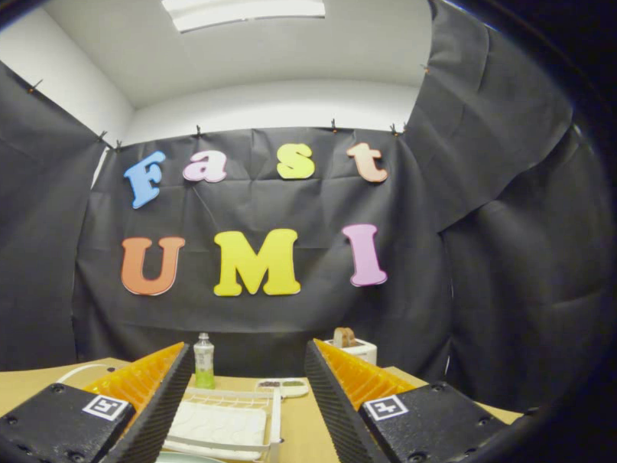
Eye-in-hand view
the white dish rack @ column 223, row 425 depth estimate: 295mm
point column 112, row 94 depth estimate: 1316mm
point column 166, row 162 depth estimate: 1093mm
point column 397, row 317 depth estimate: 937mm
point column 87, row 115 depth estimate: 1041mm
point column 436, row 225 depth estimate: 1077mm
